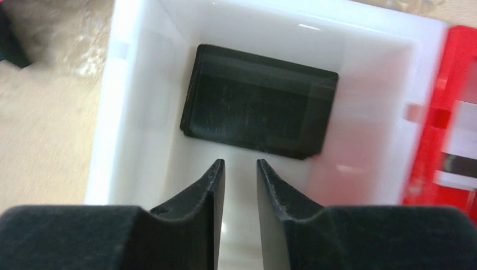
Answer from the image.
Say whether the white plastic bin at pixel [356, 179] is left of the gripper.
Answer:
No
